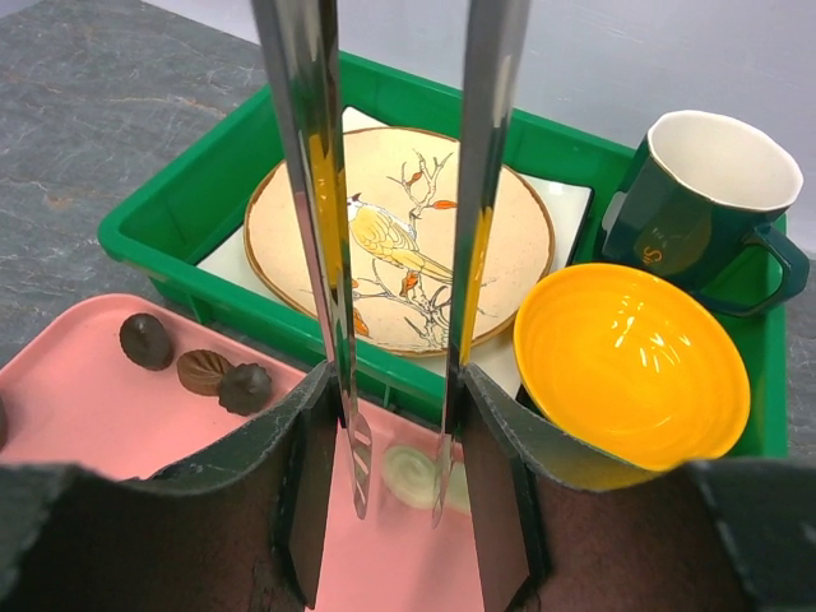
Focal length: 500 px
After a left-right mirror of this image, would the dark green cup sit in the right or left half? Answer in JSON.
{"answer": "left"}
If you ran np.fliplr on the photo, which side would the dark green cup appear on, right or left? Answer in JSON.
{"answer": "left"}
